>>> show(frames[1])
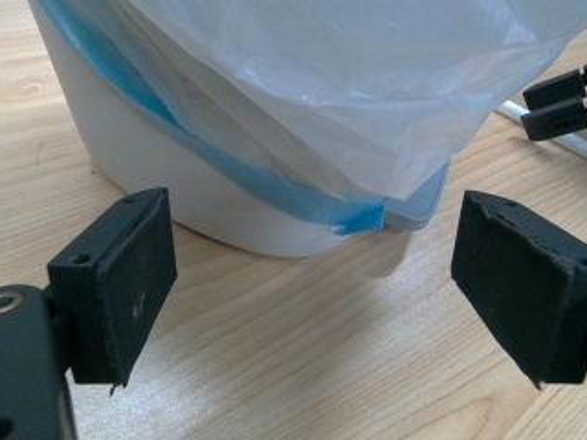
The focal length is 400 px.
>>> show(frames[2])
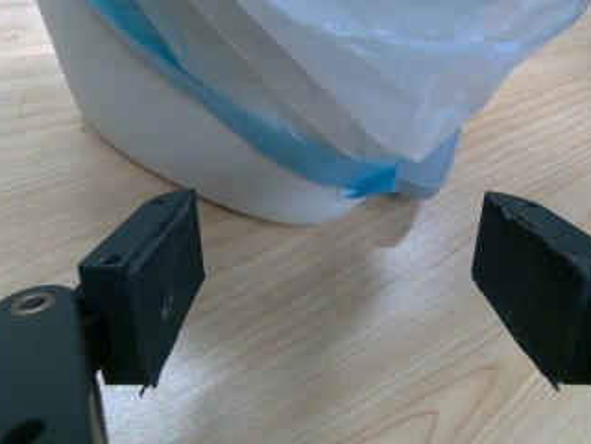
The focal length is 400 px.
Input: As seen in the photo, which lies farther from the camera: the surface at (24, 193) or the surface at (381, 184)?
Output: The surface at (24, 193).
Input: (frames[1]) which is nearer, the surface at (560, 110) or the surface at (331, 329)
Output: The surface at (331, 329).
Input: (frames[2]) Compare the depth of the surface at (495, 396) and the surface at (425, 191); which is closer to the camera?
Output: The surface at (495, 396).
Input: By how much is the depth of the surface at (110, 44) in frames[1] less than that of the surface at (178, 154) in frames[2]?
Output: 52 millimeters.
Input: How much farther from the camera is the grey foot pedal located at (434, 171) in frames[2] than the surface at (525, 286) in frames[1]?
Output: 125 millimeters.
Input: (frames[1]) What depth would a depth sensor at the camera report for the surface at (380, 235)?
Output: 236 millimeters.
